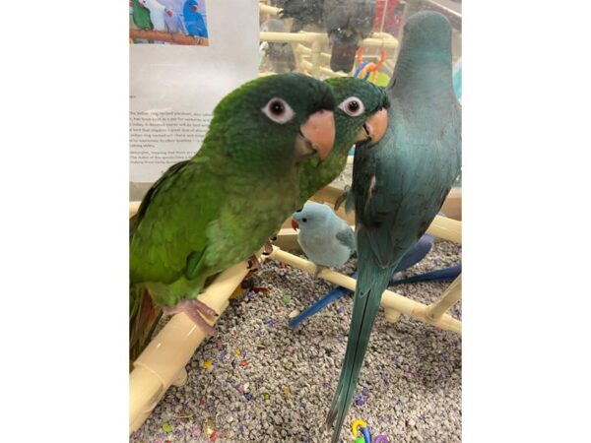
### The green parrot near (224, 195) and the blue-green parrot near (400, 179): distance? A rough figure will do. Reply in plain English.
Roughly 5 inches.

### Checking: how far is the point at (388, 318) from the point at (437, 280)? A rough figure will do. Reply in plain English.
2 inches or so.

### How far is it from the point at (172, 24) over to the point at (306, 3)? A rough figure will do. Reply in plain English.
Straight line: 4 inches.

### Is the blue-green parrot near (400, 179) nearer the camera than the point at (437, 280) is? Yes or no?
Yes

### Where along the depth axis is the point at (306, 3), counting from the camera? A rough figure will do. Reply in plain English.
The camera is 13 inches from the point at (306, 3).

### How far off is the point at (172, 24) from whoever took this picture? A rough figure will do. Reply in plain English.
12 inches.

